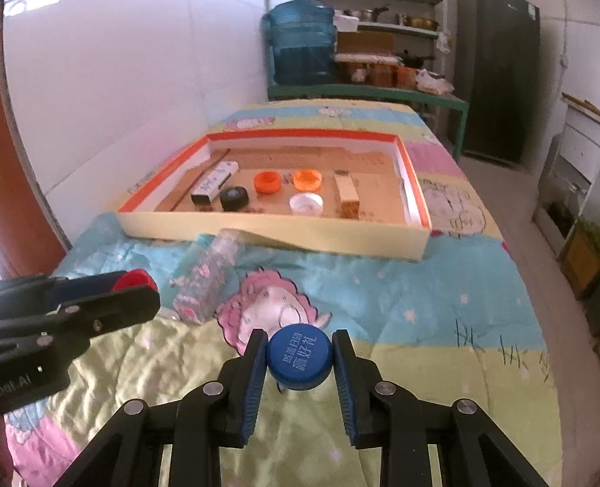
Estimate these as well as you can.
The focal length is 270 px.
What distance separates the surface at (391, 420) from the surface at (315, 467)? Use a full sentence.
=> distance from the surface at (391, 420) to the surface at (315, 467) is roughly 7.5 cm
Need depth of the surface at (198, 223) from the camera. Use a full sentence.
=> From the viewpoint of this photo, the surface at (198, 223) is 22.1 cm away.
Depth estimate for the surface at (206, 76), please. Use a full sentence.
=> The surface at (206, 76) has a depth from the camera of 53.8 cm.
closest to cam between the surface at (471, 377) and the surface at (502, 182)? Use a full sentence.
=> In the comparison between the surface at (471, 377) and the surface at (502, 182), the closer to the camera is the surface at (471, 377).
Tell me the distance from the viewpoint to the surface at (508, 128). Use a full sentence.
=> Relative to the camera, the surface at (508, 128) sits at a depth of 147.7 cm.
